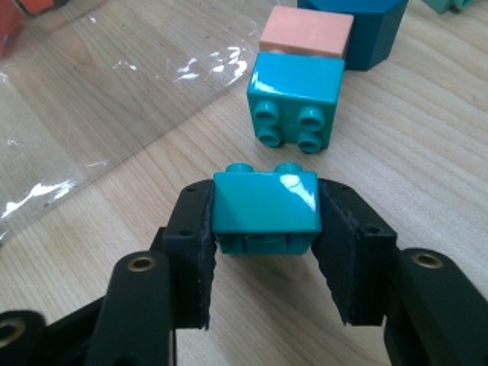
Input: I need the width of the teal brick. Measure in cm.
Output: 2.7 centimeters
Input: What's the distance between the dark blue block at x=372, y=35 and the pink block at x=307, y=31? Measure in cm.
Output: 3.0 centimeters
Input: Of the teal brick and the dark blue block at x=372, y=35, which is a longer way from the camera?
Output: The dark blue block
